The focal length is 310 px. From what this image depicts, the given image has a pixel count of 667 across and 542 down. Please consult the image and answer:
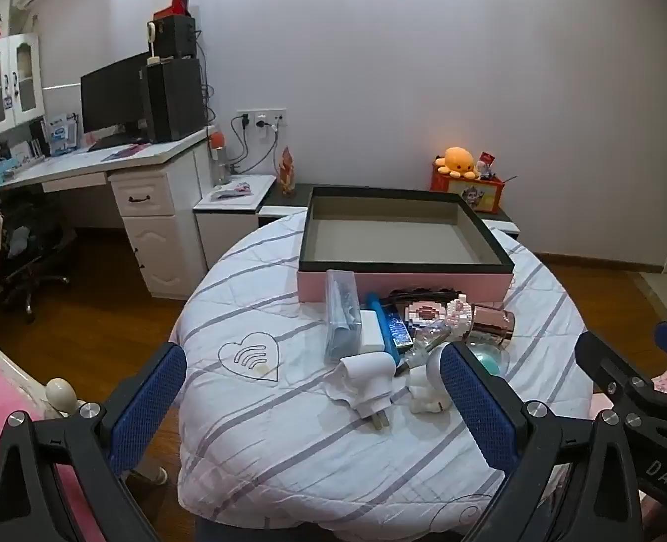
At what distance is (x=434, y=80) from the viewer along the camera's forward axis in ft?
3.937

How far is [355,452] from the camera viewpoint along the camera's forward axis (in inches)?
8.98

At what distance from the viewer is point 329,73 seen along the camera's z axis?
3.994ft

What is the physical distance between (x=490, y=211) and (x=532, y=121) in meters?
0.595

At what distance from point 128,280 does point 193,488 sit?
5.289 ft

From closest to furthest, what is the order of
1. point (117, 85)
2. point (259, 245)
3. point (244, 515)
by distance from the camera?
1. point (244, 515)
2. point (259, 245)
3. point (117, 85)

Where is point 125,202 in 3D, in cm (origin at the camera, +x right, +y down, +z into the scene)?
(-87.1, -28.2, 105.0)

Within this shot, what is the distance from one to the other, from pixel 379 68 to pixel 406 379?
4.550 feet

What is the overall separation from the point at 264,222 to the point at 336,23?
99.9 centimetres

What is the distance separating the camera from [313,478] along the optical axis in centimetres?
20.8

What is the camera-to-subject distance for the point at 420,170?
1.477 metres

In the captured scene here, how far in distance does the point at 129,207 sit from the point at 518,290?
1346 millimetres

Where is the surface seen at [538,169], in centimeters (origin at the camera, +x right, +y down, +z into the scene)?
(118.9, -55.5, 139.8)

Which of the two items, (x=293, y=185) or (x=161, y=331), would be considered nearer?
(x=161, y=331)

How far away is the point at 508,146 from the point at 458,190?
47.1 cm

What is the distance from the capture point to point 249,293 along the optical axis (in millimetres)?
385

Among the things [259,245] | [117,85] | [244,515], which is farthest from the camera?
[117,85]

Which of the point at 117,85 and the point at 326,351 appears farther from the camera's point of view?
the point at 117,85

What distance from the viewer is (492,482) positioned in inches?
7.59

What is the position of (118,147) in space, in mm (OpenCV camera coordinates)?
(-1058, -609, 1156)

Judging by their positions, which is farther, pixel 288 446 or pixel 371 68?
pixel 371 68

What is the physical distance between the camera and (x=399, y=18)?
1.030 meters

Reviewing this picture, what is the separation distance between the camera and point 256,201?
50.40 inches
